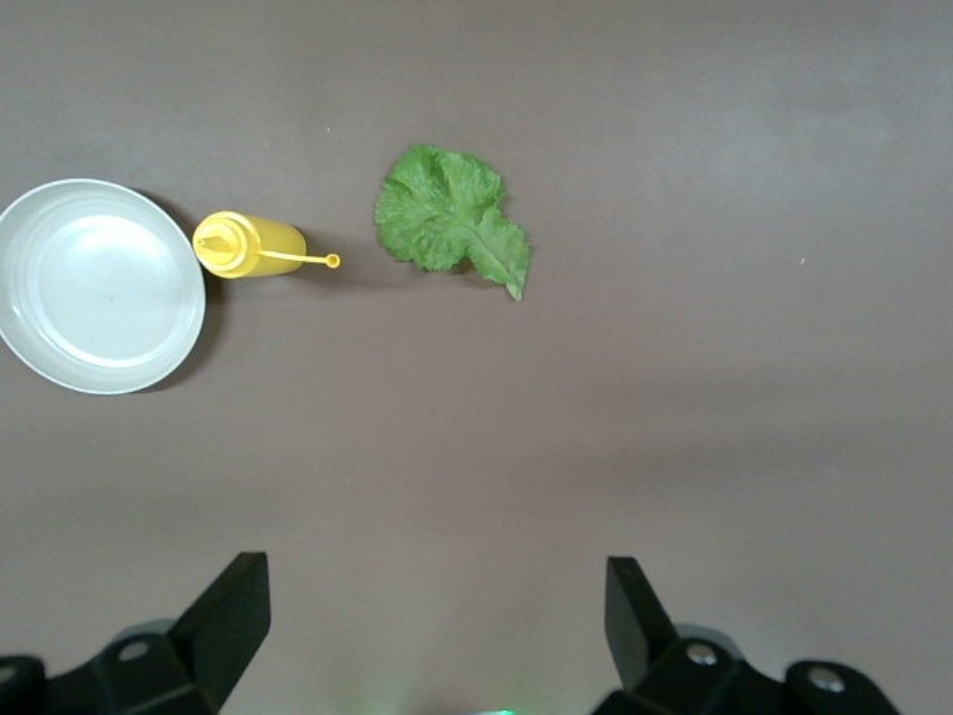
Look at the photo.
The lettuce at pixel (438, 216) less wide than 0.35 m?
yes
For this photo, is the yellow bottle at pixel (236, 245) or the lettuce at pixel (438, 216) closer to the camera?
the yellow bottle
